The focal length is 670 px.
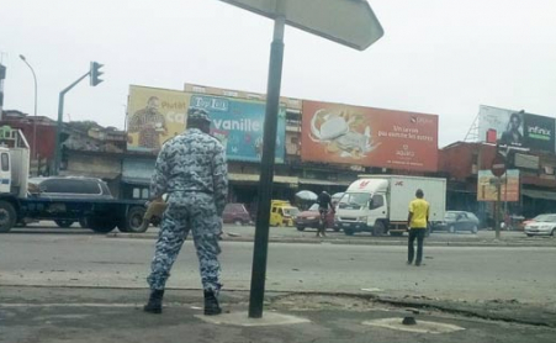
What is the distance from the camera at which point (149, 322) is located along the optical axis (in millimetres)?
4695

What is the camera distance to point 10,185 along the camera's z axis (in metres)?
18.4

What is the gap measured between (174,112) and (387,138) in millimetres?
16420

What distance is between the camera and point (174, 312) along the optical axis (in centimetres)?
520

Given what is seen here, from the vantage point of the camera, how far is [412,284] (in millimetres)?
9601

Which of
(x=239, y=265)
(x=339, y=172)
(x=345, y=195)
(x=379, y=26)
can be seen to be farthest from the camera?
(x=339, y=172)

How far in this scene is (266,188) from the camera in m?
5.25

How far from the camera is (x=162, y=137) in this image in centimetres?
4431

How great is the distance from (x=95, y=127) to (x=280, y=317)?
155 ft

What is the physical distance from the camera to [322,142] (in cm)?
4876

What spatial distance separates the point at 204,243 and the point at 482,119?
180 feet

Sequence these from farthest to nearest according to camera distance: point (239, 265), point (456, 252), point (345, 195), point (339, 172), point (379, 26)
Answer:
point (339, 172) → point (345, 195) → point (456, 252) → point (239, 265) → point (379, 26)

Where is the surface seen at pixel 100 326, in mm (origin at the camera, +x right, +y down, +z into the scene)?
(-1195, 1042, 4445)

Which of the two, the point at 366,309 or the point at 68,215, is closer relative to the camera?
the point at 366,309

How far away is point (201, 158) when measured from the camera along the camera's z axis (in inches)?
204

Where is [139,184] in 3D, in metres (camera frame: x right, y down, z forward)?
(-9.03, 0.84, 43.61)

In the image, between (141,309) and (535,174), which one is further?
(535,174)

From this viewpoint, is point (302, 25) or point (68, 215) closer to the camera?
point (302, 25)

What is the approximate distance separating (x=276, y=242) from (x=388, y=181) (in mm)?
13349

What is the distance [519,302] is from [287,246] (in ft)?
31.7

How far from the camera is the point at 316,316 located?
18.5 feet

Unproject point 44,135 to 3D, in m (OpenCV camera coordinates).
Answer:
(-16.10, -2.53, 45.79)

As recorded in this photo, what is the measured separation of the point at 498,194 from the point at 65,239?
13200 mm
